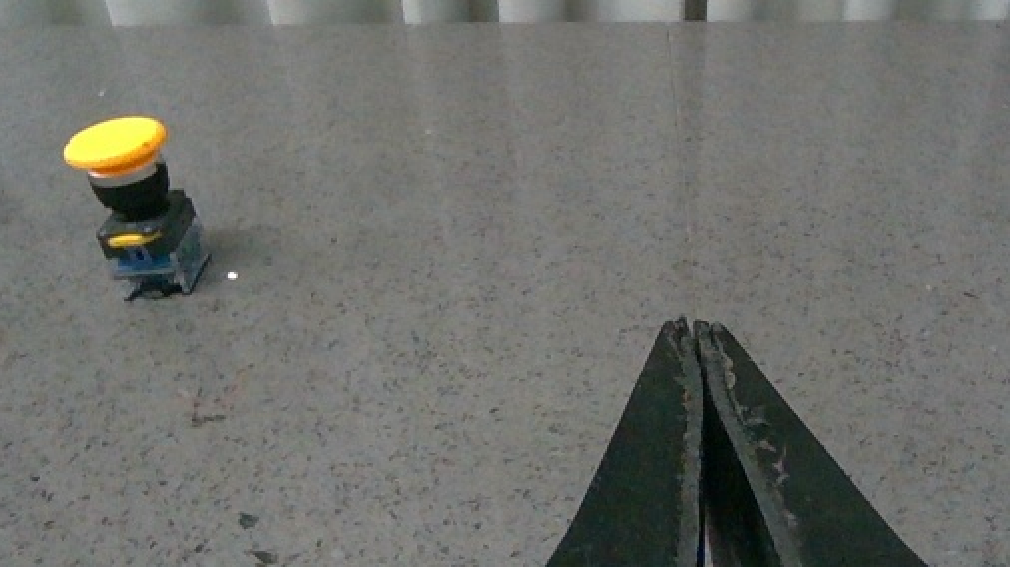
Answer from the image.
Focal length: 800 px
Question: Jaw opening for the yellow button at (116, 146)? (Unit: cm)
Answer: 3.8 cm

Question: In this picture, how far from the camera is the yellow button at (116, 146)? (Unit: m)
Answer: 0.328 m

